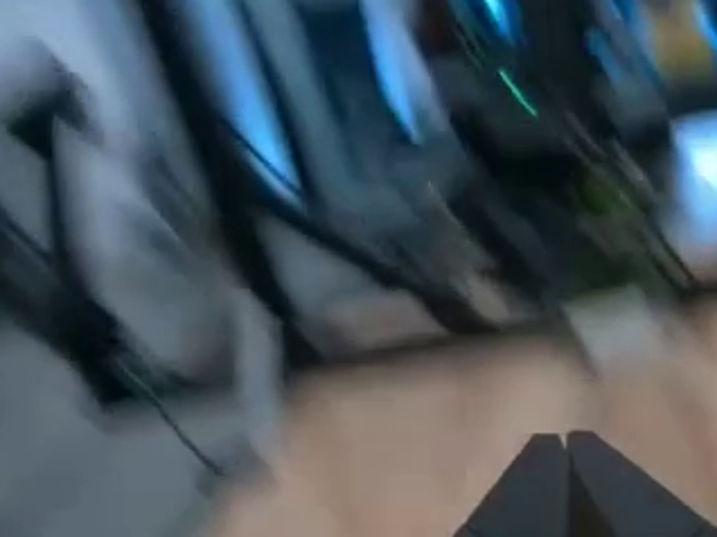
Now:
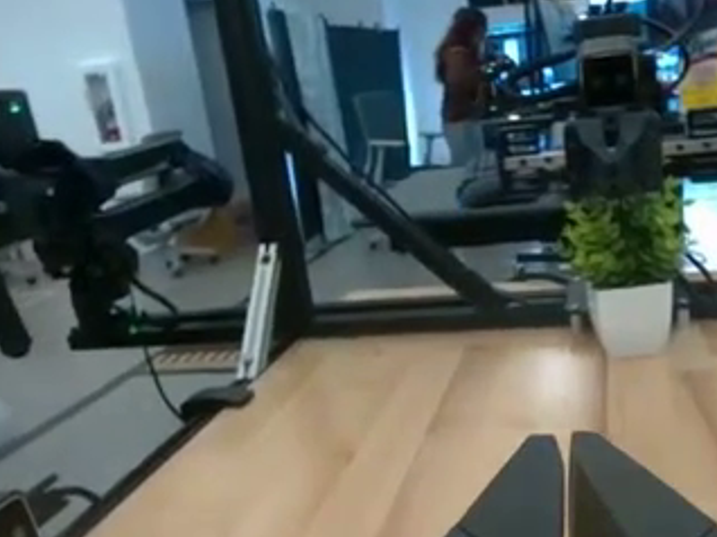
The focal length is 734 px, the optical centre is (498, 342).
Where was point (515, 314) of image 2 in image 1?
[499, 328]
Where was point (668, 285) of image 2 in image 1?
[644, 295]
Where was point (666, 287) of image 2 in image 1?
[642, 297]
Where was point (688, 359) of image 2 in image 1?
[673, 361]
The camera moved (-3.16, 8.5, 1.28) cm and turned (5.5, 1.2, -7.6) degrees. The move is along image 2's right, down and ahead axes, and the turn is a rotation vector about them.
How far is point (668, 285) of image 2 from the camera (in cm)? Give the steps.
Match in image 1: (644, 295)
Lens distortion: small
Without the rotation = (644, 295) rotated by (-5.5, -1.2, 7.6) degrees = (628, 384)
Shift in y = 384 - 285 = 99 px
Pixels from centre = 384 - 342 = 42 px
Depth = (focal length × move down - pixels from centre × move ahead) / shift = (734 × 8.5 - 42 × 1.28) / 99 = (6239 - 53.76) / 99 = 6185.24 / 99 = 62.5 cm
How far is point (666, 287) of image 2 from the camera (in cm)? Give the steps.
Match in image 1: (642, 297)
Lens distortion: small
Without the rotation = (642, 297) rotated by (-5.5, -1.2, 7.6) degrees = (626, 386)
Shift in y = 386 - 287 = 99 px
Pixels from centre = 386 - 342 = 44 px
Depth = (focal length × move down - pixels from centre × move ahead) / shift = (734 × 8.5 - 44 × 1.28) / 99 = (6239 - 56.32) / 99 = 6182.68 / 99 = 62.5 cm
